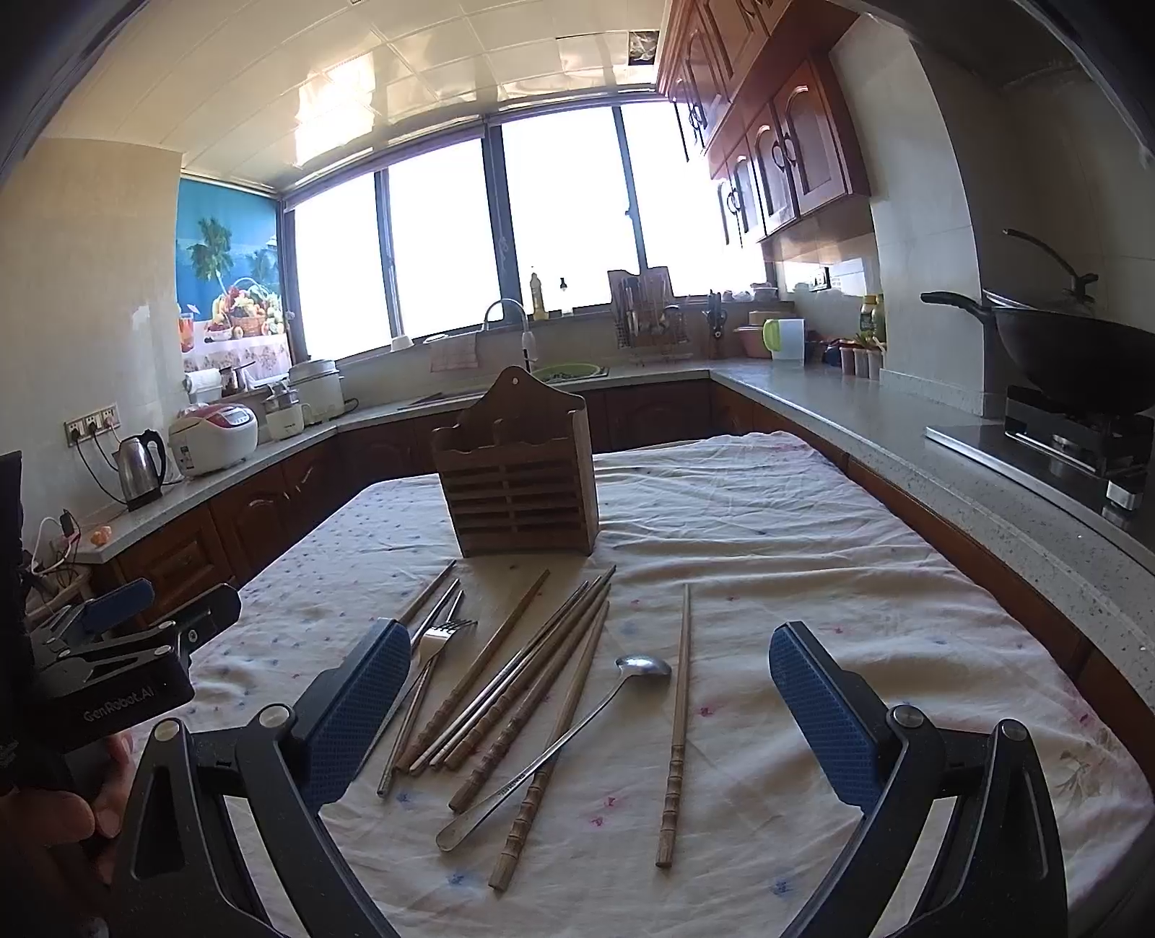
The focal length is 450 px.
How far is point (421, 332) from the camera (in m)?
2.117
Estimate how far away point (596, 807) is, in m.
0.175
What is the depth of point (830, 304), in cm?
141.1
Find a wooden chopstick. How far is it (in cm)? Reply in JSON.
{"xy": [503, 871], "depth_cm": 14.0}
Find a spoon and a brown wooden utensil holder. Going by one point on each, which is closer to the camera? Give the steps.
Spoon: pixel (632, 666), depth ≈ 26.9 cm
Brown wooden utensil holder: pixel (515, 464), depth ≈ 41.1 cm
Compare the depths: 26.9 < 41.1
Answer: spoon
